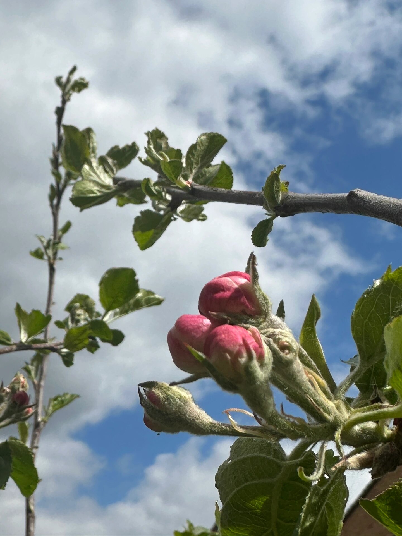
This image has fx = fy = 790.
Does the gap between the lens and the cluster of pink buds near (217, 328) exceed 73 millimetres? yes
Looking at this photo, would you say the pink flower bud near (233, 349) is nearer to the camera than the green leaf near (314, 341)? yes
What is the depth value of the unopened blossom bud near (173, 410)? It's about 149 millimetres away.
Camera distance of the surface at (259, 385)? Looks like 142 millimetres.
